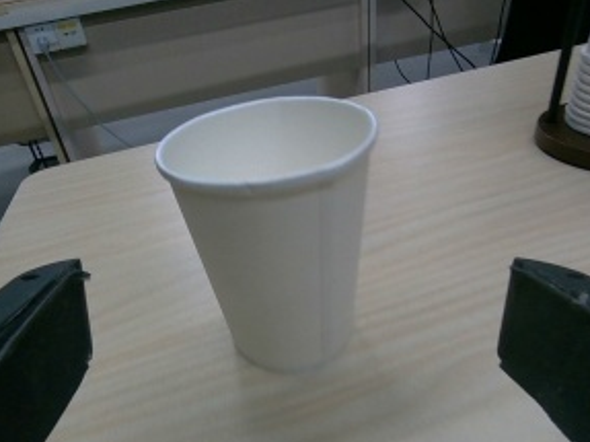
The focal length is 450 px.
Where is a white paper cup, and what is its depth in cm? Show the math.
Location: (264, 163)
Edges: (241, 351), (272, 98)
Apparent size = √((272 − 241)² + (351 − 98)²) = 255 px
True size ≈ 10.5 cm
Distance from the camera = focal length × true size ÷ apparent size = 450 × 10.5 ÷ 255 = 18.5 cm
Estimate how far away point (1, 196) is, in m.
2.029
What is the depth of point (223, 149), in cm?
18.6
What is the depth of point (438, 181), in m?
0.288
